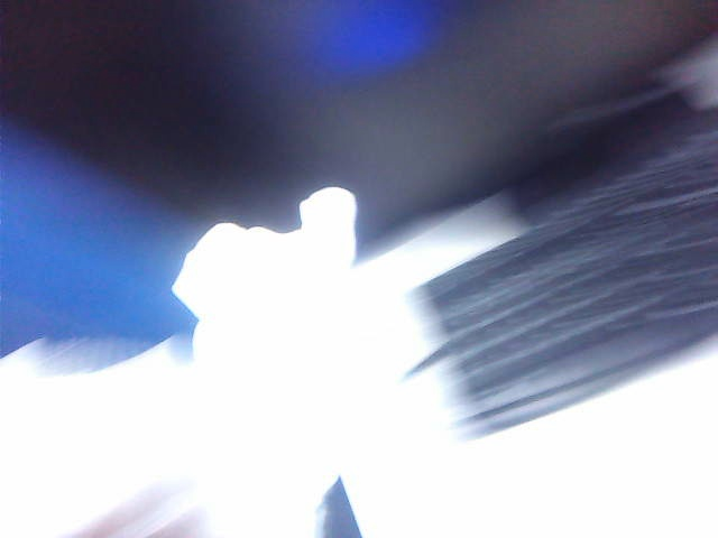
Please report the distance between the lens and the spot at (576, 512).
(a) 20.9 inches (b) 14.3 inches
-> (b)
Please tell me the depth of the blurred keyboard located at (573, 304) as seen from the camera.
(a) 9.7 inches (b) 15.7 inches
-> (b)
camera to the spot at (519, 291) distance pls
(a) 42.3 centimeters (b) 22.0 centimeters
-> (a)
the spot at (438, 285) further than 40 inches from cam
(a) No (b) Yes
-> (a)
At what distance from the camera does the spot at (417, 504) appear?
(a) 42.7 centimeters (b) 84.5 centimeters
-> (a)
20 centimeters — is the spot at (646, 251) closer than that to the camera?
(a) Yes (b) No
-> (b)
